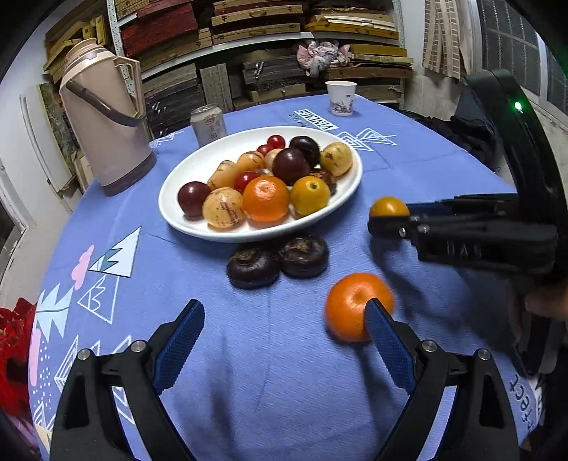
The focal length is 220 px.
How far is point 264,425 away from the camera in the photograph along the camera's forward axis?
0.352 feet

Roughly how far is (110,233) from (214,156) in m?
0.217

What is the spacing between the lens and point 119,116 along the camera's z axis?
0.272 m

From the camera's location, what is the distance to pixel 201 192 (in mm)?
219

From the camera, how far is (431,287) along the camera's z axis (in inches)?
6.16

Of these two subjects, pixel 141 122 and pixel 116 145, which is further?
pixel 141 122

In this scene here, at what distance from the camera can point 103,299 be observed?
0.189 metres

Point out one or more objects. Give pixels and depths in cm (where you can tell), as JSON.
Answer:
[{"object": "cloth", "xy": [269, 355], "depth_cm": 14.3}, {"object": "orange", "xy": [350, 305], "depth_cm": 12.0}, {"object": "beige flask", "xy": [106, 121]}]

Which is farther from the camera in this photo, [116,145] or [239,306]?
[116,145]

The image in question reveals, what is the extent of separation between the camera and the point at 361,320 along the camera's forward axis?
11.7 cm

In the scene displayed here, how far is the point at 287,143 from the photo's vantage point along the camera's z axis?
33.1 centimetres

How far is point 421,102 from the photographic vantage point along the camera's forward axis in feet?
3.872

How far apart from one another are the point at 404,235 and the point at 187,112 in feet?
4.712

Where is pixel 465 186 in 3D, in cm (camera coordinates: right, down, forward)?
(26.8, -8.2, 23.5)

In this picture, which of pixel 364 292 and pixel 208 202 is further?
pixel 208 202

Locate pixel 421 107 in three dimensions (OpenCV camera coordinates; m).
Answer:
(1.059, -1.042, 1.206)

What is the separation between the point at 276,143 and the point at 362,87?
1.320m

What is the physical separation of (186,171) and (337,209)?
224 mm
